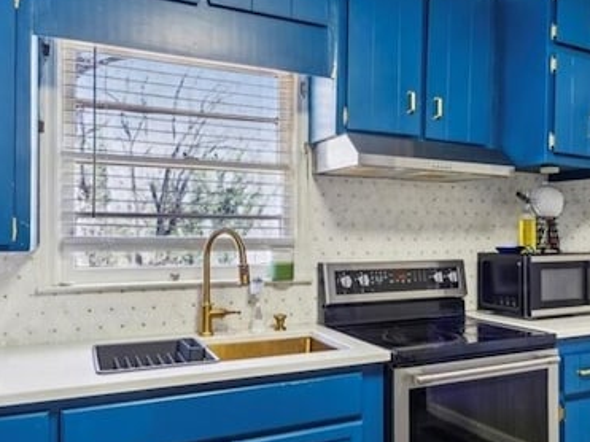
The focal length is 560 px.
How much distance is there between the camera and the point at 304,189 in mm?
2407

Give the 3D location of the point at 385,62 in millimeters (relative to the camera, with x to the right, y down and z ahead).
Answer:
(378, -650, 2281)

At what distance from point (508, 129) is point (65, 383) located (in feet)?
6.62

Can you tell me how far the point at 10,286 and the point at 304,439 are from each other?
1124 mm

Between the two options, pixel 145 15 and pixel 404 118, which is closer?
pixel 145 15

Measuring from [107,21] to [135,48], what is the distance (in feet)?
0.37

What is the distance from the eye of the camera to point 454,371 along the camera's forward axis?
6.16 feet

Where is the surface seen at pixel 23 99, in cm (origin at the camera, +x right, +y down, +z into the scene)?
(-80, -36, 174)

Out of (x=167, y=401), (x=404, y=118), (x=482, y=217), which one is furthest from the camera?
(x=482, y=217)

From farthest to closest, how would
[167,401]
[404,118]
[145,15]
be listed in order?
1. [404,118]
2. [145,15]
3. [167,401]

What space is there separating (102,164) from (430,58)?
140 cm

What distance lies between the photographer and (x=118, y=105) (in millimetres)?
2188

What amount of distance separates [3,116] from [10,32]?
0.25 metres

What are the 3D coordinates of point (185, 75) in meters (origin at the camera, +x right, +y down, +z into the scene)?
(-0.43, -0.58, 2.28)

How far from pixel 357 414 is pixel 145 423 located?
659 millimetres

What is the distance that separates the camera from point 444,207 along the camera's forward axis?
2.68 m

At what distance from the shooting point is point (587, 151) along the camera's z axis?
2346 millimetres

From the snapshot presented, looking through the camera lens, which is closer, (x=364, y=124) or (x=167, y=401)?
(x=167, y=401)

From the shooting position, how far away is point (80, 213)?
2122 millimetres

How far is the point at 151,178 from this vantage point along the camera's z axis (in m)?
2.23

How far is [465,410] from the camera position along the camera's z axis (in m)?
1.92

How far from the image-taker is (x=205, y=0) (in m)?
2.01

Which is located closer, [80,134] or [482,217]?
[80,134]
